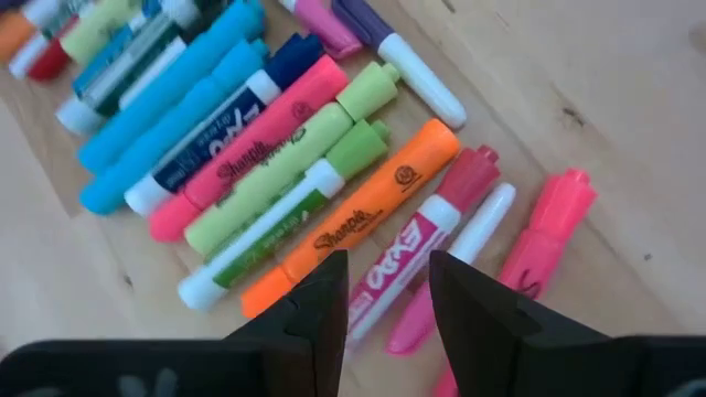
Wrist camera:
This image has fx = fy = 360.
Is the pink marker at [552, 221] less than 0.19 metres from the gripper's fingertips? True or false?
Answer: True.
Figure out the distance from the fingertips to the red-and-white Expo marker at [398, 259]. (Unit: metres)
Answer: roughly 0.040 metres
